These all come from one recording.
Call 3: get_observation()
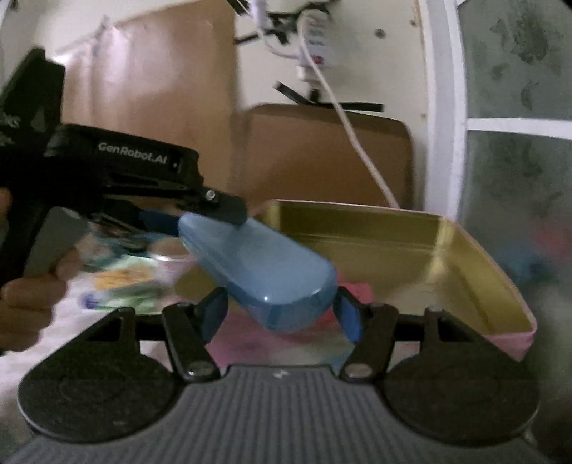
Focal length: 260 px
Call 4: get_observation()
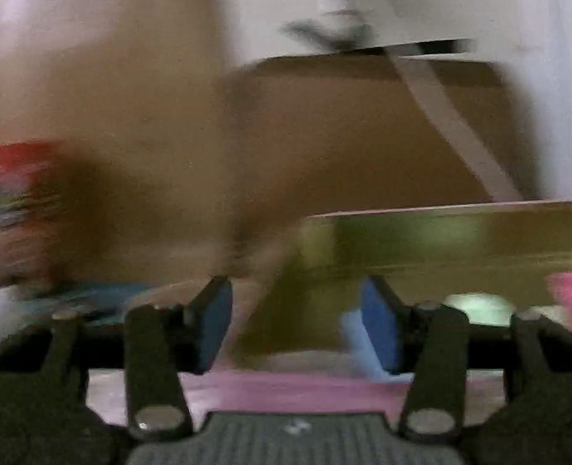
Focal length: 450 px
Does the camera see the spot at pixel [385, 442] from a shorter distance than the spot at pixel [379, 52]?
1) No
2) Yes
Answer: 2
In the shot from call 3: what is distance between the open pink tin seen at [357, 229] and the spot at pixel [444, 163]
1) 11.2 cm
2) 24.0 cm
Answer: 2
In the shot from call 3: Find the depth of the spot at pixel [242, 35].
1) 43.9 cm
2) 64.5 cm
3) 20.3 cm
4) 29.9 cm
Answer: 1
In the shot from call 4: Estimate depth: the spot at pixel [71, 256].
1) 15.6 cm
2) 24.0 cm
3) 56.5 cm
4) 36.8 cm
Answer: 3
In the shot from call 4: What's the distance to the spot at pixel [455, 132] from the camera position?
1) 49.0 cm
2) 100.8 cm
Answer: 1
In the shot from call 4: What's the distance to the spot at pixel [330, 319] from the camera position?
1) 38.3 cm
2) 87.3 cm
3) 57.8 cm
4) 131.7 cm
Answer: 1
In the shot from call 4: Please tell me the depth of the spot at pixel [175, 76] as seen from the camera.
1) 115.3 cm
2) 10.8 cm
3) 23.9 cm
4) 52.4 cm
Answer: 4
